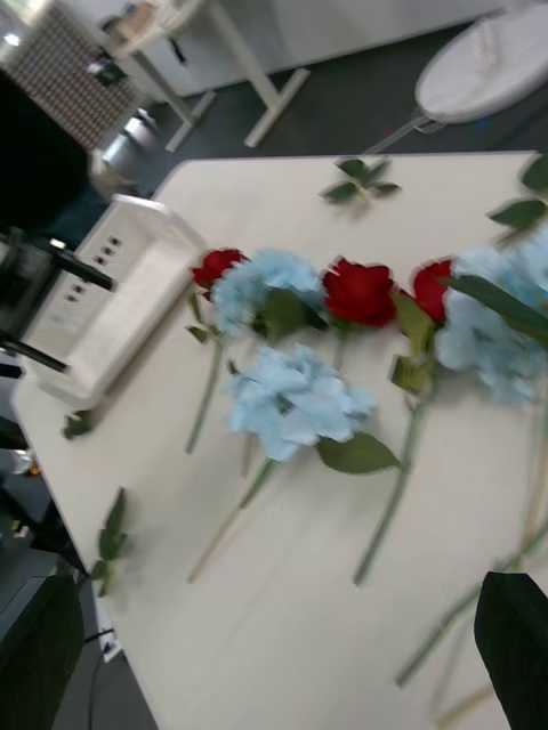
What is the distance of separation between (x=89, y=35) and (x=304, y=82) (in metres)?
2.33

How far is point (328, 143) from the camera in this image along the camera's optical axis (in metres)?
2.21

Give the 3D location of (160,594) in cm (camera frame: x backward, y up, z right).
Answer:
(-51.4, -26.4, -12.4)

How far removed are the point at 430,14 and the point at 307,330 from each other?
221.0cm

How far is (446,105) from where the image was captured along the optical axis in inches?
68.26

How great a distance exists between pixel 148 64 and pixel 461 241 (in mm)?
3511

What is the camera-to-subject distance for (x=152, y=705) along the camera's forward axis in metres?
0.45

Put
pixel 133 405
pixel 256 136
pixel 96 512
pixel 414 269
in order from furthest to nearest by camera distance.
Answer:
pixel 256 136 → pixel 133 405 → pixel 96 512 → pixel 414 269

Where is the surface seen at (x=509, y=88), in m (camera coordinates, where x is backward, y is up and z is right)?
(-1.572, 0.988, 0.855)

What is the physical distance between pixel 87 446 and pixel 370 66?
8.031 ft

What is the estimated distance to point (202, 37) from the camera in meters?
3.06

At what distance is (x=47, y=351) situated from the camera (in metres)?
0.92

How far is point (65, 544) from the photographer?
1.66m

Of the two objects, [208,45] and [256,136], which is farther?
[208,45]

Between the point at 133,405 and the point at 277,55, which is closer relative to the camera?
the point at 133,405

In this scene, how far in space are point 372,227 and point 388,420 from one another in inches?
11.24

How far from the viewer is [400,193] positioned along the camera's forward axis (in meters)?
0.60

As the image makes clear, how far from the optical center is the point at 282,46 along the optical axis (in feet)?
8.88

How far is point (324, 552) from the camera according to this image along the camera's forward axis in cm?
42.2

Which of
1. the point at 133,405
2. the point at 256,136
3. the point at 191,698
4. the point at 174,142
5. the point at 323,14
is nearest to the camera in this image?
the point at 191,698

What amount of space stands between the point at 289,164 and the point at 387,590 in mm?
711

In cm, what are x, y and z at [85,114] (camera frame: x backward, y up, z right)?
(-402.7, 228.9, -166.1)

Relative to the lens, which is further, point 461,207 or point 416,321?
point 461,207
